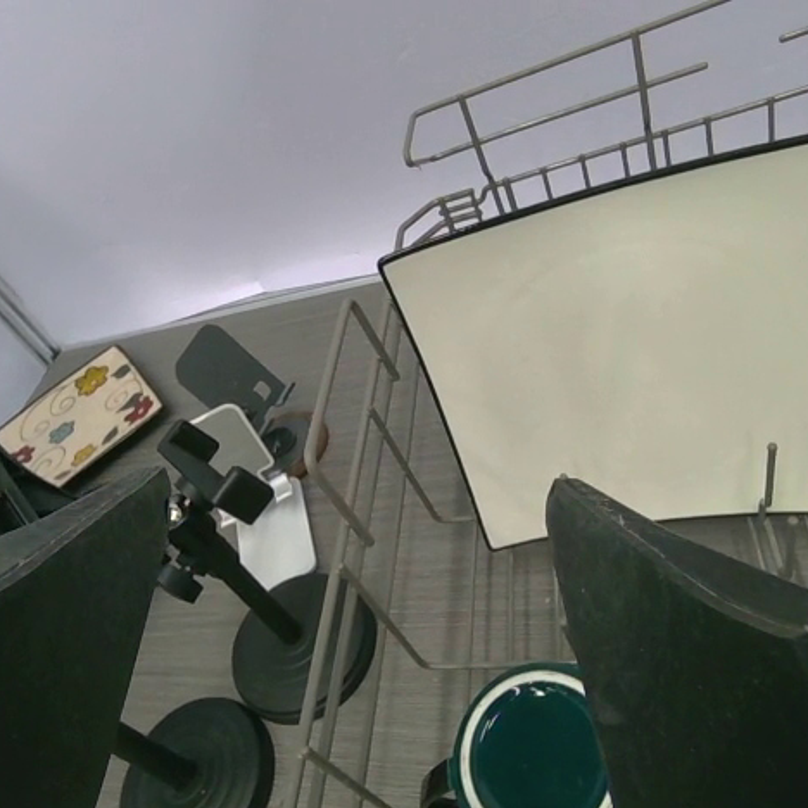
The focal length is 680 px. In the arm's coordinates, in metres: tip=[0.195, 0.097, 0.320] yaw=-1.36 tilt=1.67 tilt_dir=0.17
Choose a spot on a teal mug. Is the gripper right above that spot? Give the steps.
Teal mug: at (523, 769)
Going straight down, the gripper lands at: (545, 771)
Error right in the picture ≈ -0.009 m
Error up in the picture ≈ 0.002 m
Picture right, in the arm's axes = (cos(yaw), sin(yaw)) = (cos(-1.36), sin(-1.36)) = (0.209, -0.978)
Picture up, in the arm's axes = (-sin(yaw), cos(yaw)) = (0.978, 0.209)
Move = error right * picture right + error up * picture up = -0.009 * (0.209, -0.978) + 0.002 * (0.978, 0.209) = (0.000, 0.009) m
Target = tip + move = (0.195, 0.097) + (0.000, 0.009) = (0.195, 0.106) m
Distance to move = sqrt(0.000^2 + 0.009^2) = 0.009 m
Lined up (within 0.02 m)? 0.009 < 0.02, so yes
